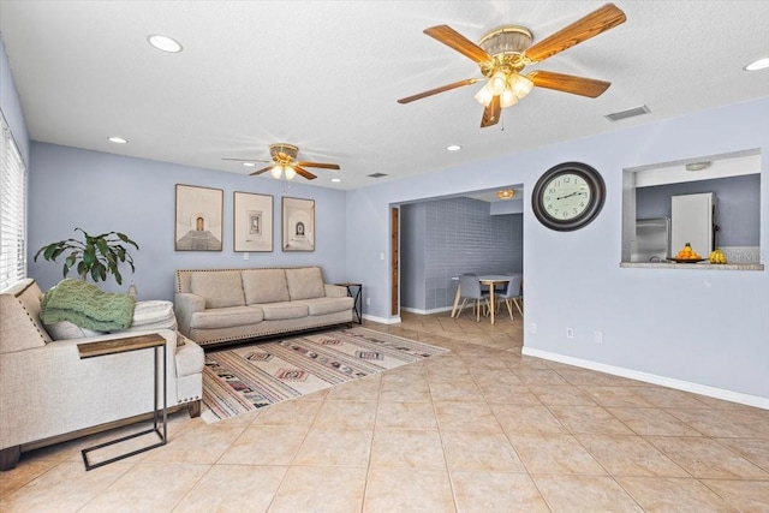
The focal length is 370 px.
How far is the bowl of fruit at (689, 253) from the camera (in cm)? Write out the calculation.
Opposite edges: (670, 260), (690, 243)
Real size ≈ 23.0 cm
Size in the image = √((690 - 670)² + (260 - 243)²) = 26 px
Distance = focal length · real size / size in the image = 370 · 23.0 / 26 = 327.3 cm
